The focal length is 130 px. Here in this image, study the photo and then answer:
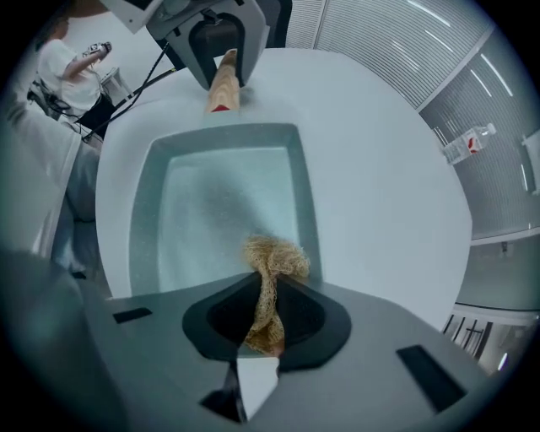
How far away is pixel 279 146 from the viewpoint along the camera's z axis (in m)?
0.13

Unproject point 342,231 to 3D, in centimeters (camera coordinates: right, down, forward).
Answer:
(7.1, 1.9, 11.9)

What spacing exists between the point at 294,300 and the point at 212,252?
0.08 metres

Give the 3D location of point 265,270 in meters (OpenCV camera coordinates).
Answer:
(-0.005, 0.051, 0.107)

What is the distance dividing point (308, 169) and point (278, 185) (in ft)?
0.12

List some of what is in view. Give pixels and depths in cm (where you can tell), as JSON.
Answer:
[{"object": "plastic bottle", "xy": [467, 142]}, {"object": "pale green rectangular pan", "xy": [224, 198], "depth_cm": 11.8}]

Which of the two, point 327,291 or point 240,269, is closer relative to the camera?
point 327,291

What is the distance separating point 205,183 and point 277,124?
0.298 ft

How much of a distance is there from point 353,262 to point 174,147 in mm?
225

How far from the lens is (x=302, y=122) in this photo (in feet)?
0.49

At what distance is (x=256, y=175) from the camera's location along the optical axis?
12.5 centimetres

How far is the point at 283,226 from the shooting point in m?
0.12

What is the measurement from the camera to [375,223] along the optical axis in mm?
123

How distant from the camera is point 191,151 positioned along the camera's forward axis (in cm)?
12.2

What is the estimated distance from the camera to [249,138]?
0.387 feet

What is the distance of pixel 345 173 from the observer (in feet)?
0.44

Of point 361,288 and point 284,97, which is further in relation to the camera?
point 284,97

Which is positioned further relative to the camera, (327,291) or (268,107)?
(268,107)
